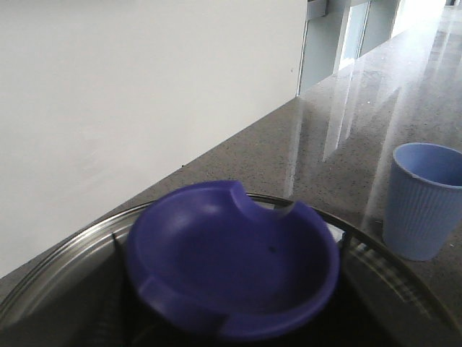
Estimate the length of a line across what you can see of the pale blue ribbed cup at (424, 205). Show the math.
True size: about 12.5 cm
Endpoints: (417, 260), (432, 144)
Size in pixels = sqrt((432 - 417)^2 + (260 - 144)^2) = 117 px
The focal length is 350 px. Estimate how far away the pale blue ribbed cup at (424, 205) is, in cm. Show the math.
Depth = focal length * true size / size in pixels = 350 * 12.5 / 117 = 37.4 cm
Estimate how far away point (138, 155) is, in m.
0.446
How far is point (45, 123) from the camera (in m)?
0.334
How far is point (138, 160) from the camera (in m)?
0.449
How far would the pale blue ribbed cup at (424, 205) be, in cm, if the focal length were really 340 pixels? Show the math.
Depth = focal length * true size / size in pixels = 340 * 12.5 / 117 = 36.3 cm
